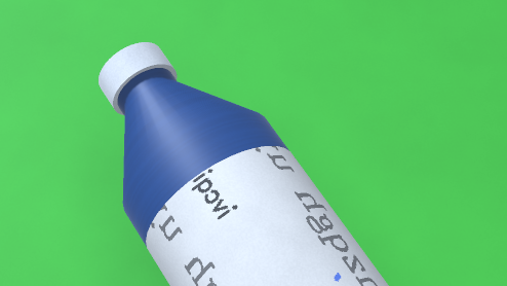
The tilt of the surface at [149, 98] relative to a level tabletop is 32 degrees.
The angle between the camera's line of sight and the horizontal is 59 degrees.
